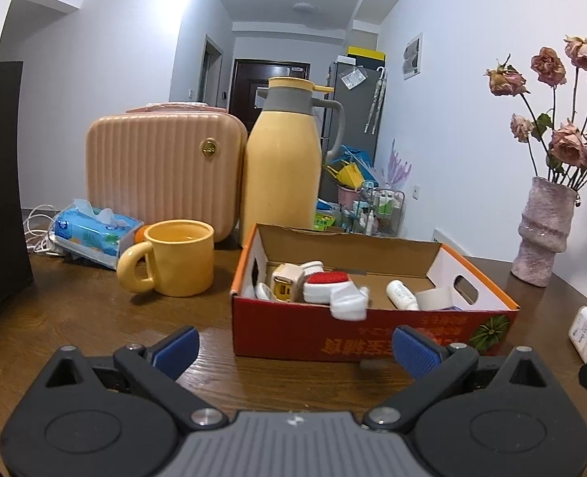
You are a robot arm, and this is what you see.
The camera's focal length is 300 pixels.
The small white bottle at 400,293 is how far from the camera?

The small white bottle at 400,293 sits 39 cm from the camera.

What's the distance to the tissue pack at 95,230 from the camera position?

The camera is separated from the tissue pack at 95,230 by 39 cm.

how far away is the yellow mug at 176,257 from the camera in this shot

The camera depth at the yellow mug at 176,257 is 35 cm.

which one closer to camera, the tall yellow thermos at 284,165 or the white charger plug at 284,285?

Comparing how far the tall yellow thermos at 284,165 and the white charger plug at 284,285 are from the camera, the nearer is the white charger plug.

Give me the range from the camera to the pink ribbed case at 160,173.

From the look of it, the pink ribbed case at 160,173 is 48 cm from the camera.

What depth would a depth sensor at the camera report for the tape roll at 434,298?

The camera is separated from the tape roll at 434,298 by 32 cm.

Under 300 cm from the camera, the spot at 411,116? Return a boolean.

True

